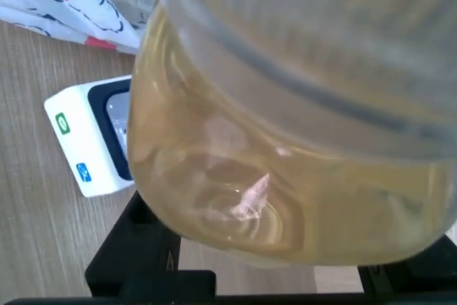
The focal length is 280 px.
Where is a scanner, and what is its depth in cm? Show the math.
Position in the image: (90, 139)
Endpoints: (85, 83), (106, 194)
Span in the image = √((106 - 85)² + (194 - 83)²) = 113 px
True span ≈ 9.2 cm
Distance = focal length · true span / span in the image = 280 · 9.2 / 113 = 22.8 cm
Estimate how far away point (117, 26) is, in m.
0.211
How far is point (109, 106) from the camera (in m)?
0.230
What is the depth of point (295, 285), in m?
0.509
